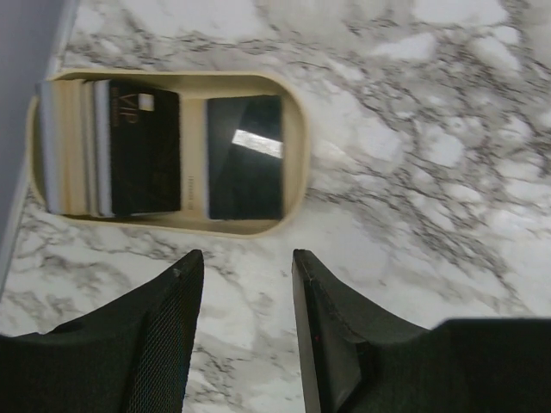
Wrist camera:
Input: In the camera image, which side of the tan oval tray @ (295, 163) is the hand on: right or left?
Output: Left
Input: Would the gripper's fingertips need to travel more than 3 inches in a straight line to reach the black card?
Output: Yes
